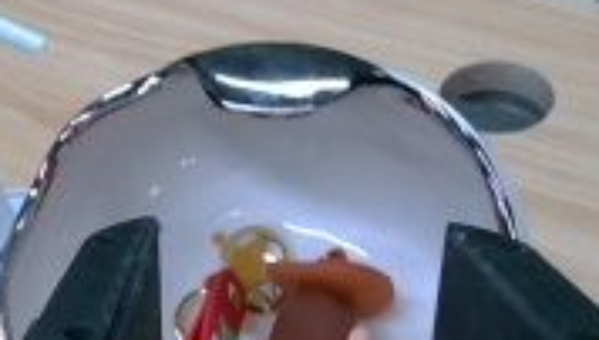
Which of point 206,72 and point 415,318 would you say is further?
point 415,318

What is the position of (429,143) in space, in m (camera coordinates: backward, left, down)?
(-0.191, -0.033, -0.006)

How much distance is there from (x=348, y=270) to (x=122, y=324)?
0.473ft

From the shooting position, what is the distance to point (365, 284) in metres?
0.217

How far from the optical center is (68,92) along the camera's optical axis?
381mm

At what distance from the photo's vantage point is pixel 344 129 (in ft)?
0.707

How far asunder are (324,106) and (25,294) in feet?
0.301

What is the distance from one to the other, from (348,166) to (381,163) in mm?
15

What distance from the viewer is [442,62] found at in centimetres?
36.6

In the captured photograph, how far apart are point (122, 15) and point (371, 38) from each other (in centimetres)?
14.5

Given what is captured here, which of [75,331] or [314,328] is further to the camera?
[314,328]

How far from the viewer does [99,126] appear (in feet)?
0.666

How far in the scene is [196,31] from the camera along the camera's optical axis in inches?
16.02

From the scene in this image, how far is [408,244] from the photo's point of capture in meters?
0.227

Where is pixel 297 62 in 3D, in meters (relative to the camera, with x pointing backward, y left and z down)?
(-0.183, 0.001, -0.026)

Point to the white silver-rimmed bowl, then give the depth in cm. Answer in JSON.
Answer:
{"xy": [109, 129], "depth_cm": 20.6}

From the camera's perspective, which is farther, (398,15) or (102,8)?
(102,8)

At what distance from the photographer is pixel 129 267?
90mm
